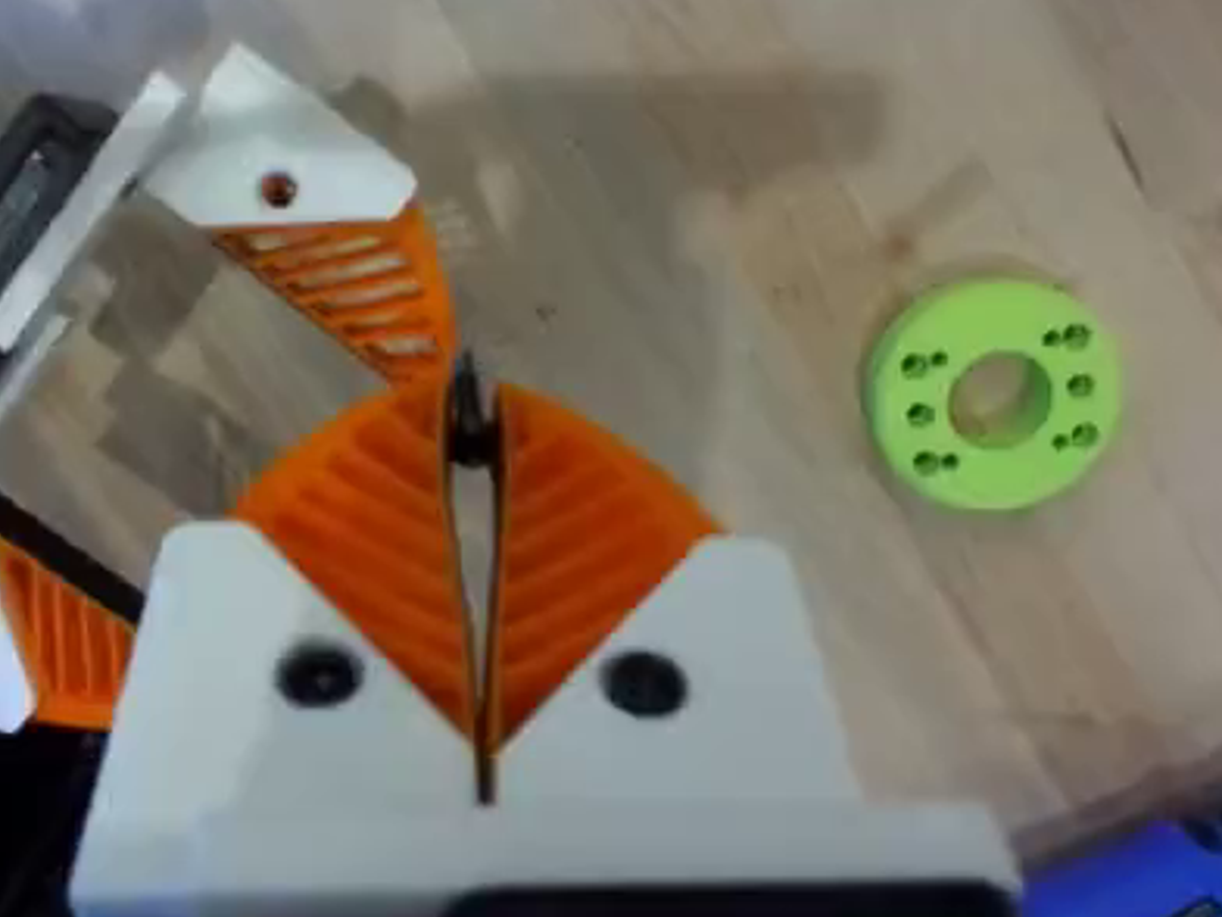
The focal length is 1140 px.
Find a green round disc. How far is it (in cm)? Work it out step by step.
Location: (1002, 460)
Edges: (868, 396), (1120, 396)
Size in pixels = 1120 - 868 = 252 px
True size ≈ 9.0 cm
Distance = focal length * true size / size in pixels = 1140 * 9.0 / 252 = 40.7 cm
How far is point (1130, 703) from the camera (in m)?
0.467
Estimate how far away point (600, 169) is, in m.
0.426
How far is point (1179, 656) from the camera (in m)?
0.461
